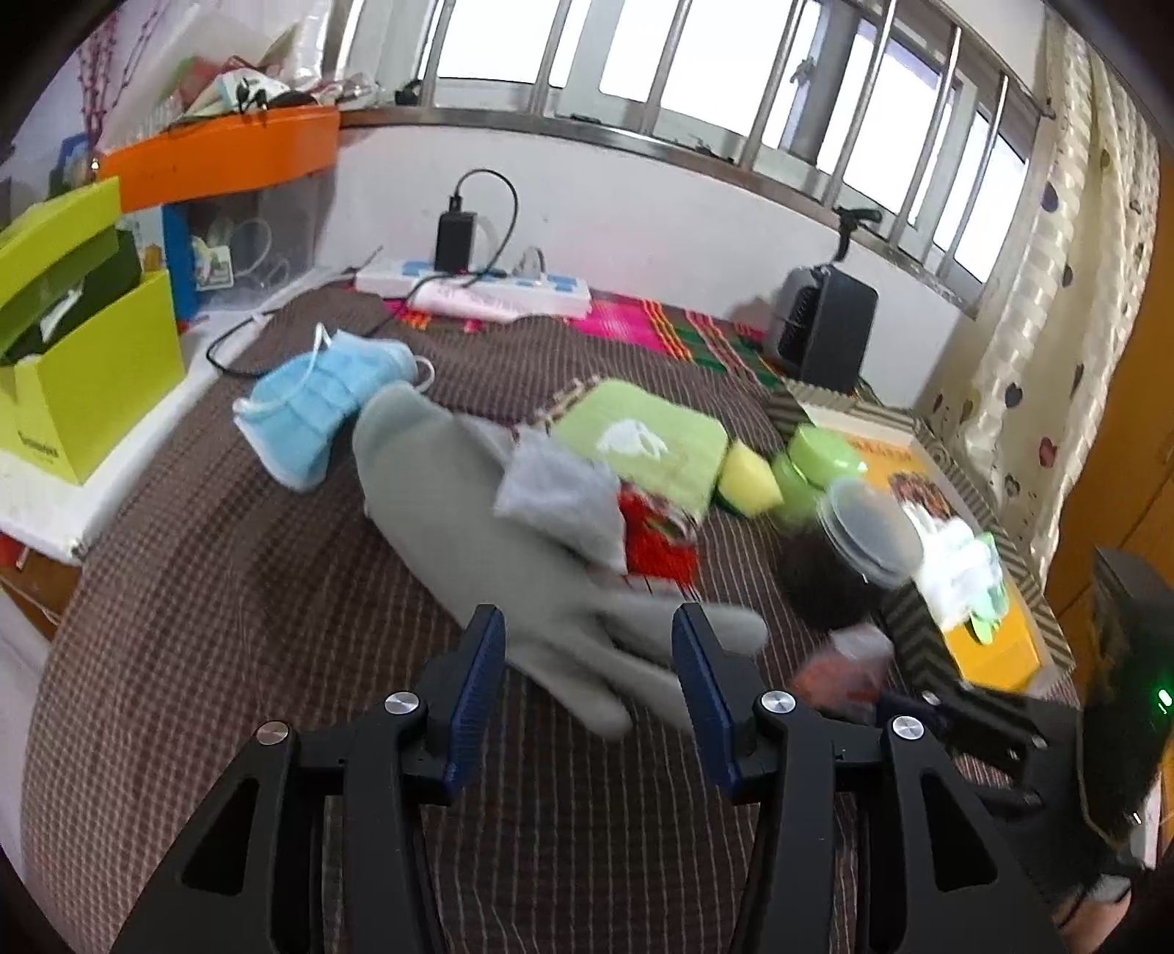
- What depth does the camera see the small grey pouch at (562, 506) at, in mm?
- Somewhere near 156 mm.
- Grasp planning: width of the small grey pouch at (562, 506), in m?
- 0.048 m or so.
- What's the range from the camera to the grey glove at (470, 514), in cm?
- Depth: 16.6 cm.
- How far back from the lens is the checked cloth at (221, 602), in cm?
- The camera is 14.9 cm from the checked cloth at (221, 602).
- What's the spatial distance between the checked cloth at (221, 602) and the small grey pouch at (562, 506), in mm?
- 160 mm
